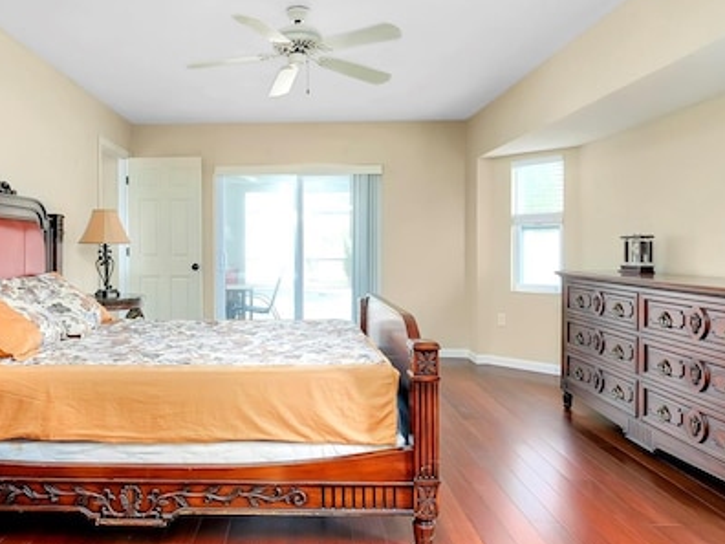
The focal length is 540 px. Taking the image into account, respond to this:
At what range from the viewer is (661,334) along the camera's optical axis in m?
3.15

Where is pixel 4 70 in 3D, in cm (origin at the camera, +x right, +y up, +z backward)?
(-213, 120, -292)

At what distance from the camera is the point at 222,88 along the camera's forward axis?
4.19 meters

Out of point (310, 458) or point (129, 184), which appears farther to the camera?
point (129, 184)

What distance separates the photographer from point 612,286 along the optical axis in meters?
3.59

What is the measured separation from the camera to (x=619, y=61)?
3.15m

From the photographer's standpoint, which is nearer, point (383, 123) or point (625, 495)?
point (625, 495)

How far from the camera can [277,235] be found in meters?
6.97

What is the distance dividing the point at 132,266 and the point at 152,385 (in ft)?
11.8

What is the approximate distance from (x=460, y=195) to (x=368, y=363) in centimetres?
390

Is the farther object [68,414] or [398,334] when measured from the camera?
[398,334]

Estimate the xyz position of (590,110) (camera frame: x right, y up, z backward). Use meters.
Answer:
(1.44, 1.04, -3.69)

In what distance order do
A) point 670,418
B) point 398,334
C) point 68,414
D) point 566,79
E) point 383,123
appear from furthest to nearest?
point 383,123 → point 566,79 → point 670,418 → point 398,334 → point 68,414

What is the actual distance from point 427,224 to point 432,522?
3.91 meters

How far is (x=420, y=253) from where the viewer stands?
227 inches

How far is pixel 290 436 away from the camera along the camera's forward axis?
2.10m

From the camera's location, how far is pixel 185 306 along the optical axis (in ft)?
17.4

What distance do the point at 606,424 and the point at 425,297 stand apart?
225 cm

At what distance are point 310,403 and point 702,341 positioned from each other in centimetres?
197

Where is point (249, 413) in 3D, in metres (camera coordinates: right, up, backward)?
(-0.45, -0.55, -2.07)

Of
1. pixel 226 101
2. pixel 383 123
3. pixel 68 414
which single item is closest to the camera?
pixel 68 414

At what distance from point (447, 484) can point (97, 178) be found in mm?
3642

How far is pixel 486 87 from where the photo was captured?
452cm
